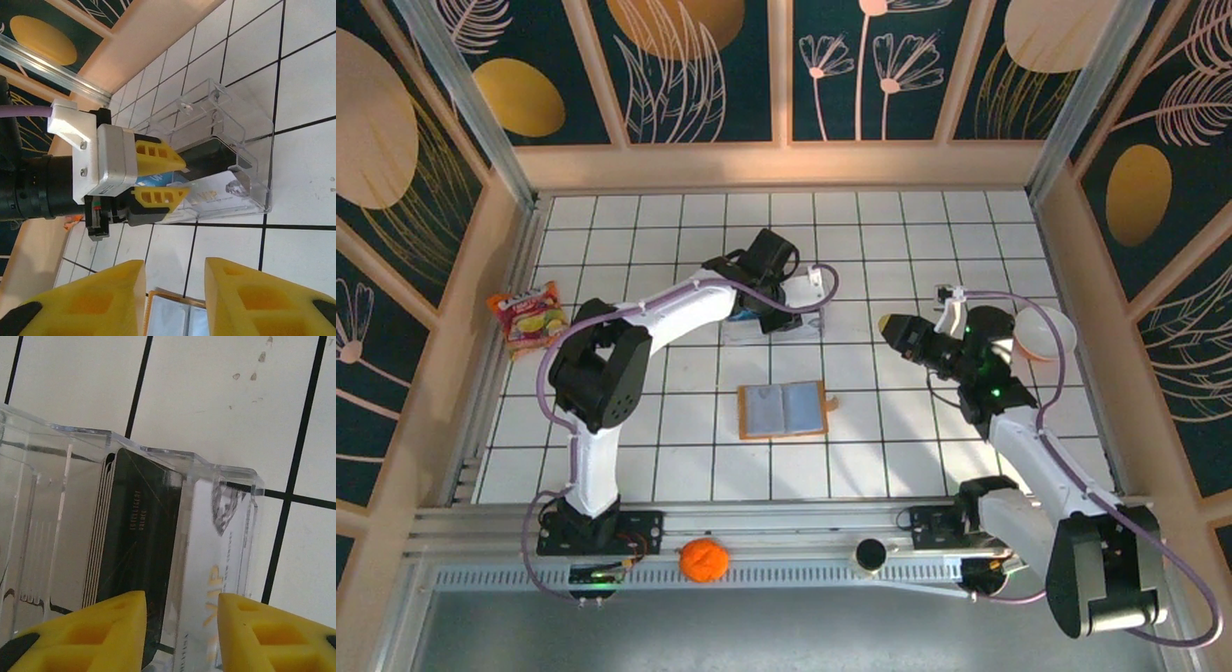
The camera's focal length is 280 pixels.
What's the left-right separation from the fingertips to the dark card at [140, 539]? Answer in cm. 1.6 to the left
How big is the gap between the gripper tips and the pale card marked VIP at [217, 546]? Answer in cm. 3.8
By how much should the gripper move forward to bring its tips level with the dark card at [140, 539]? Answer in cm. 2.1
